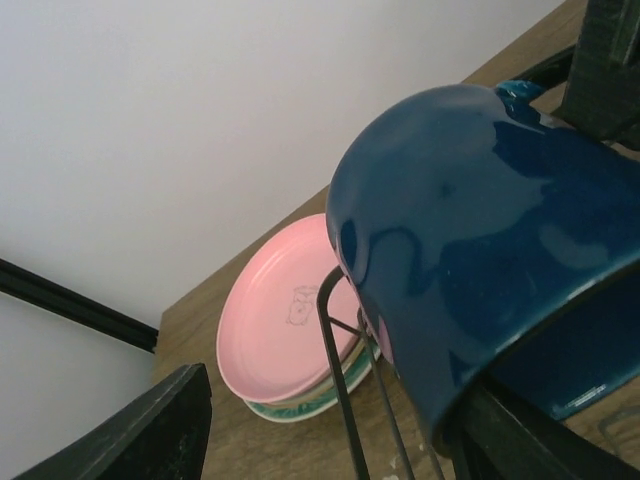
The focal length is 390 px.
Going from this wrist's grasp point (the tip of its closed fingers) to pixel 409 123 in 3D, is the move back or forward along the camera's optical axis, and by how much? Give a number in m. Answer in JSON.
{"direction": "forward", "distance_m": 0.020}

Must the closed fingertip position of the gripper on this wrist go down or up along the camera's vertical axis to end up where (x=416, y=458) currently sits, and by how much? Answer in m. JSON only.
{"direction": "down", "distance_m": 0.118}

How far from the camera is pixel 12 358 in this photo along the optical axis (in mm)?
509

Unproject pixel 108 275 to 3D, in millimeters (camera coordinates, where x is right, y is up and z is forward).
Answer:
(-330, -49, 595)

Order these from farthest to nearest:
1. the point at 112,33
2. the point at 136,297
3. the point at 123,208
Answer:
1. the point at 136,297
2. the point at 123,208
3. the point at 112,33

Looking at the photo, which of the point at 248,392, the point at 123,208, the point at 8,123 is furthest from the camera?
the point at 123,208

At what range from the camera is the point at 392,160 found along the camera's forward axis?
0.361 feet

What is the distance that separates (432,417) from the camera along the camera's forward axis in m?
0.083

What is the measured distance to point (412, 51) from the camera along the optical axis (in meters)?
0.447

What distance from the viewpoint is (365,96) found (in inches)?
18.68

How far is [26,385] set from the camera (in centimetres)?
50.4

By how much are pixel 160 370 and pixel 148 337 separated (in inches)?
5.03

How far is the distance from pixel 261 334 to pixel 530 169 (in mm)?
365

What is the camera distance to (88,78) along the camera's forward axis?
1.354 ft

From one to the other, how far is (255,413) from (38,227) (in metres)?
0.401

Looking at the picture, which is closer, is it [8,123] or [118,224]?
[8,123]

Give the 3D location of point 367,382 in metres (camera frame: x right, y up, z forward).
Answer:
(0.037, -0.119, 0.334)

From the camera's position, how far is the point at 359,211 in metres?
0.113

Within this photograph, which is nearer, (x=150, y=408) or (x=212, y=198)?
(x=150, y=408)

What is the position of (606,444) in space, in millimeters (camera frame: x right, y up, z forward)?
(157, -111, 215)

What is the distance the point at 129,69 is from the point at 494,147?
43.6 centimetres

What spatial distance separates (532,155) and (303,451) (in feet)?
1.074

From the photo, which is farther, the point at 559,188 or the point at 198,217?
the point at 198,217

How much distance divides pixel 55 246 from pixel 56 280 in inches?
2.80

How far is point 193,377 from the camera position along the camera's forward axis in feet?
0.278

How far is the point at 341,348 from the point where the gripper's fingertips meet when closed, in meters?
0.217

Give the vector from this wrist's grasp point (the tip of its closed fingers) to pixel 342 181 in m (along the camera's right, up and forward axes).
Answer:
(0.005, 0.054, 0.031)
